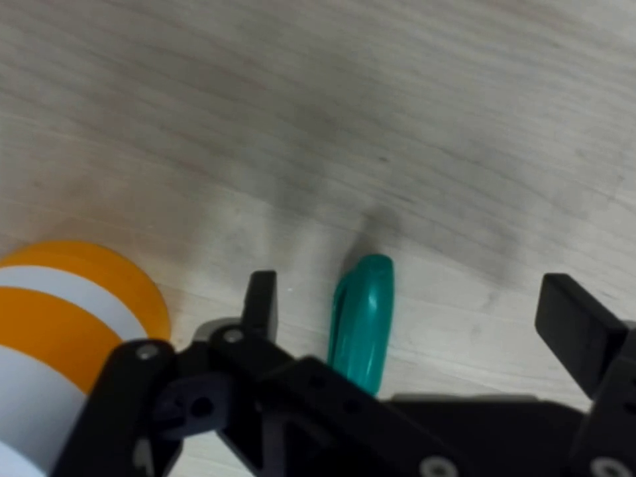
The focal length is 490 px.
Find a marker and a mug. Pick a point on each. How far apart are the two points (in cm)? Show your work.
Marker: pixel (363, 324), depth ~ 15.8 cm
Mug: pixel (17, 332), depth ~ 11.3 cm
Difference across the image ~ 8.4 cm
Depth difference = 15.8 - 11.3 = 4.5 cm
Total distance = sqrt(difference across the image**2 + depth difference**2) = sqrt(8.4**2 + 4.5**2) = 9.5 cm
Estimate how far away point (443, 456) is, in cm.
7.2
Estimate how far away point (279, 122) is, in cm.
15.2
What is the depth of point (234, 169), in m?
0.157
